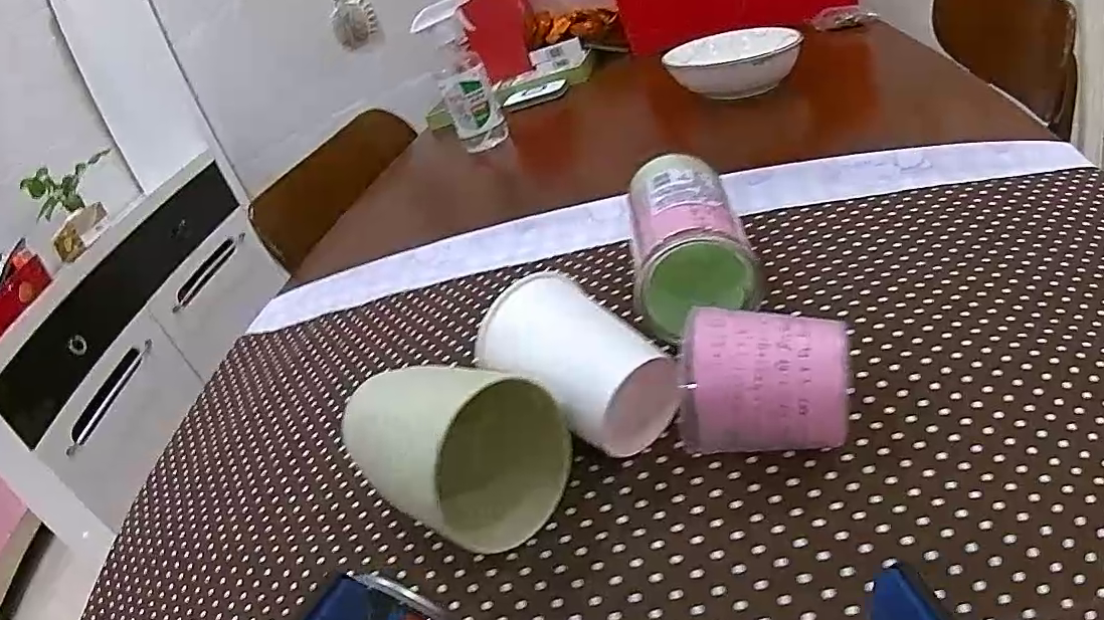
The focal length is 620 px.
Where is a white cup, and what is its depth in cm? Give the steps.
Location: (545, 332)
Edge pixels: (494, 301), (668, 424)
Span in the image = √((668 - 494)² + (424 - 301)²) = 213 px
Physical span ≈ 10.9 cm
Depth = focal length × physical span / span in the image = 620 × 10.9 / 213 = 31.7 cm
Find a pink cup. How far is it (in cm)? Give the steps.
Location: (763, 378)
Edge pixels: (682, 380), (849, 385)
Span in the image = √((849 - 682)² + (385 - 380)²) = 167 px
Physical span ≈ 6.8 cm
Depth = focal length × physical span / span in the image = 620 × 6.8 / 167 = 25.2 cm
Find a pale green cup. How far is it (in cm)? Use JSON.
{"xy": [467, 450], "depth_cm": 29.5}
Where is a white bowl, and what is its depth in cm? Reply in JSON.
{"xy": [735, 64], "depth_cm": 60.2}
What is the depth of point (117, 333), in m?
0.984
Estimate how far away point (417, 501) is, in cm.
25.4
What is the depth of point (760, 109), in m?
0.609
